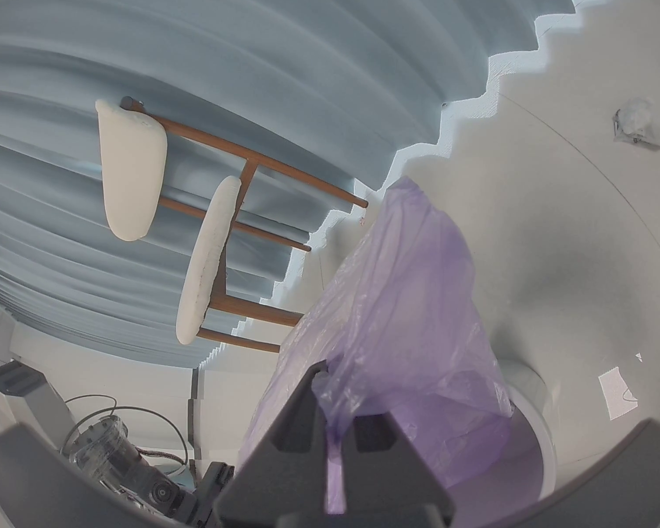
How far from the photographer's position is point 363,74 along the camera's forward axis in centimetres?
35.7

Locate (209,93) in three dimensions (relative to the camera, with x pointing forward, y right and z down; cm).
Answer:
(36.7, -25.8, -35.3)

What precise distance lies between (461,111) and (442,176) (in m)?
0.208

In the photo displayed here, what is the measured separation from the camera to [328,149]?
537 millimetres

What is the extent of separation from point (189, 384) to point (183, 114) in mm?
3629

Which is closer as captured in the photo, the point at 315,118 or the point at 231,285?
the point at 315,118

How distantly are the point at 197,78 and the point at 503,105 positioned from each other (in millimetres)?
701

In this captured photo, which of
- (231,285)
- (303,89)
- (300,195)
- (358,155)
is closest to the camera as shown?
(303,89)

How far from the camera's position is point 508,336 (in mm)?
320

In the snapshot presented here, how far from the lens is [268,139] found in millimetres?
563

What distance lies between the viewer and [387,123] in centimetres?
50.2

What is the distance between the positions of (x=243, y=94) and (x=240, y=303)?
0.435m

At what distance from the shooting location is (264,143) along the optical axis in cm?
56.1

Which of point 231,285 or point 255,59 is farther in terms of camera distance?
point 231,285

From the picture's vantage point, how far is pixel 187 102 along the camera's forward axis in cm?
40.8

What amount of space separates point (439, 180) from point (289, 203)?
515mm

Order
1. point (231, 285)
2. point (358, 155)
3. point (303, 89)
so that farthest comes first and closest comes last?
point (231, 285) → point (358, 155) → point (303, 89)

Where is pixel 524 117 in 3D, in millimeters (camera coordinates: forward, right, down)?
(335, 430, -318)

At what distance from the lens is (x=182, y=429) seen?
2.466 meters

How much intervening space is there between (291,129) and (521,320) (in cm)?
61.3

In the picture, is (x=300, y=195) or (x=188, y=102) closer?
(x=188, y=102)

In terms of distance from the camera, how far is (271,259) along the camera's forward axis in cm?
98.6

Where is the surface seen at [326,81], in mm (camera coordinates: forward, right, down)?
(413, -12, -404)
